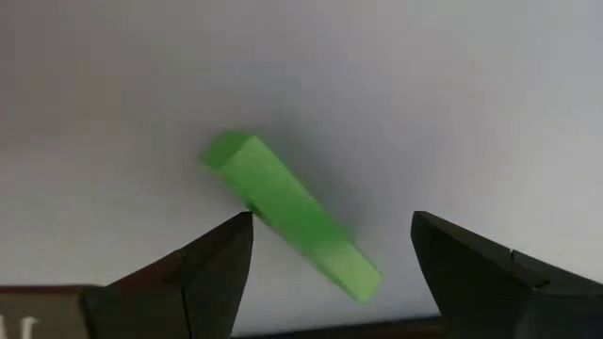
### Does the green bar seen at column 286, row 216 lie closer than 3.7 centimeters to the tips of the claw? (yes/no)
Yes

